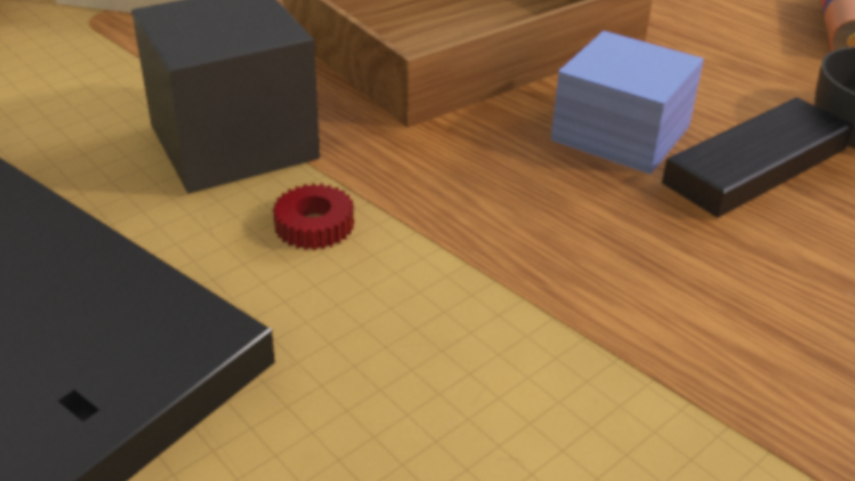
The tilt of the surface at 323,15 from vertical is 1°.
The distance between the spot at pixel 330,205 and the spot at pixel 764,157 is 16 cm.
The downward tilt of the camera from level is 39°.
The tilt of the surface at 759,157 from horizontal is 0°.
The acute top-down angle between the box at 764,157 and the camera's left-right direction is 37°.
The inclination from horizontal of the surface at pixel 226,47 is 1°.
